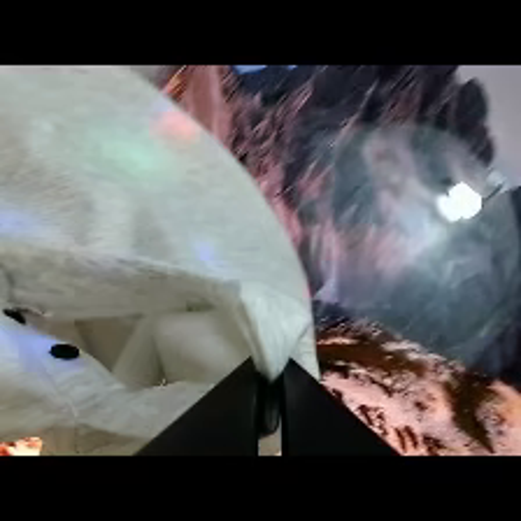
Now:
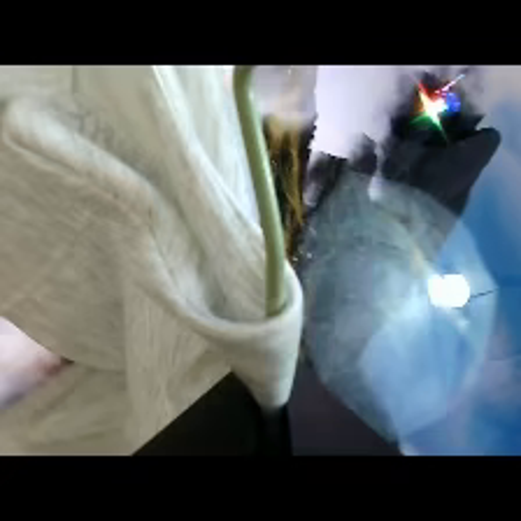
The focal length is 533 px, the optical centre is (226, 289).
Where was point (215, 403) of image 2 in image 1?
on the gripper
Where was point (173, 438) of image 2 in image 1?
on the gripper
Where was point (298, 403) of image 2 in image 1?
on the gripper
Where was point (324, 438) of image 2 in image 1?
on the gripper
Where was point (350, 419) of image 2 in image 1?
on the gripper
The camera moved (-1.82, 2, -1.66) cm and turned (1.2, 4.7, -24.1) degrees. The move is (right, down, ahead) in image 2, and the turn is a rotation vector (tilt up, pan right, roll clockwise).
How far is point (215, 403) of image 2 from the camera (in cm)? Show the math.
In image 1: it moves with the camera, so can't triangulate
Depth ≈ 12.7 cm
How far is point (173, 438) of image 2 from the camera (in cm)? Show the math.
In image 1: it moves with the camera, so can't triangulate
Depth ≈ 11.0 cm
